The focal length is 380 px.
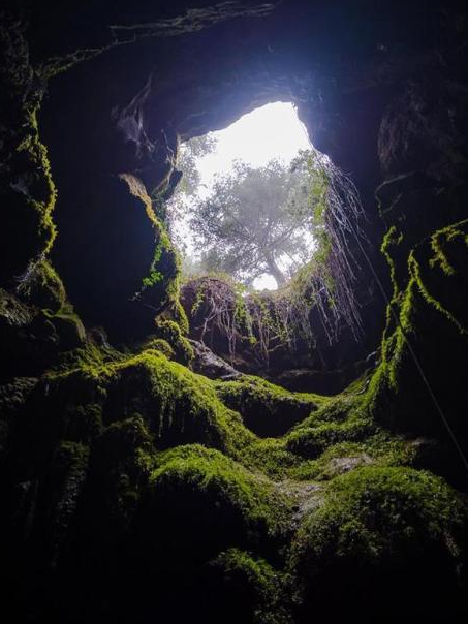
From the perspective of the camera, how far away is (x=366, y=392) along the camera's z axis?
546 centimetres

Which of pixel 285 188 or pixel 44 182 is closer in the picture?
pixel 44 182

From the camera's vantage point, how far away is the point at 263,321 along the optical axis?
8.21 meters

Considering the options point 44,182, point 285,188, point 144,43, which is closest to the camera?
point 44,182

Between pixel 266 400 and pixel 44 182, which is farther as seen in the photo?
pixel 266 400

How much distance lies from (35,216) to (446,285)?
452 centimetres

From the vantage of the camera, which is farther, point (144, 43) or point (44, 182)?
point (144, 43)

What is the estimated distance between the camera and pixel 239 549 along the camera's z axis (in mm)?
3294

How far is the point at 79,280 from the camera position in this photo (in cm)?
585

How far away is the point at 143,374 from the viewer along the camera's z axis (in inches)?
184

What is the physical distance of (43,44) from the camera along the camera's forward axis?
402 centimetres

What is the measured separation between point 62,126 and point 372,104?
5.20 metres

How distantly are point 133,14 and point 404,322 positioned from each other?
4531mm

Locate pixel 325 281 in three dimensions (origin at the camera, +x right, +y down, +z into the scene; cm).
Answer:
(175, -57, 719)

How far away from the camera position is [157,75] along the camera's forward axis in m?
6.25

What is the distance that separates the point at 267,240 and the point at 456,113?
426 inches

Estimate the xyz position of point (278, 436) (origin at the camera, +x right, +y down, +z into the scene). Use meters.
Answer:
(0.68, 1.92, 5.72)

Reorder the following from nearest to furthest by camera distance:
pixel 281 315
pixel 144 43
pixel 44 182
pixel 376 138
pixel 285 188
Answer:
pixel 44 182 → pixel 144 43 → pixel 376 138 → pixel 281 315 → pixel 285 188

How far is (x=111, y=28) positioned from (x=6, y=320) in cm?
343

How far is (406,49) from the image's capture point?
5650 mm

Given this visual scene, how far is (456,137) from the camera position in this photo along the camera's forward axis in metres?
5.42

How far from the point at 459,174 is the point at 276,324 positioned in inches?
169

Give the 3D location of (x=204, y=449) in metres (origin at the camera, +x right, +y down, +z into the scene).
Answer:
(-0.34, 1.58, 4.25)
